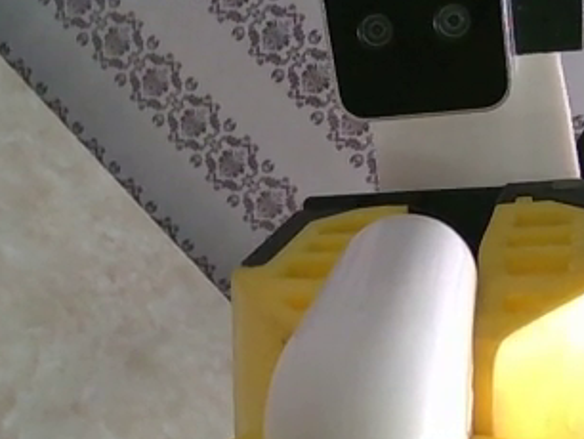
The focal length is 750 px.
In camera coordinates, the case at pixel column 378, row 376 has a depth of 7.5 cm.
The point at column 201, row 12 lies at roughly 78.5 cm from the camera.
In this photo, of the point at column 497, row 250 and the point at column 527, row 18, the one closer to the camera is the point at column 497, row 250.
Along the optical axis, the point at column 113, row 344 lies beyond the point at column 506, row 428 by 51.5 cm.
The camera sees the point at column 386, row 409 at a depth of 7.3 cm.
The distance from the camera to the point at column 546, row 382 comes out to 10.1 cm.
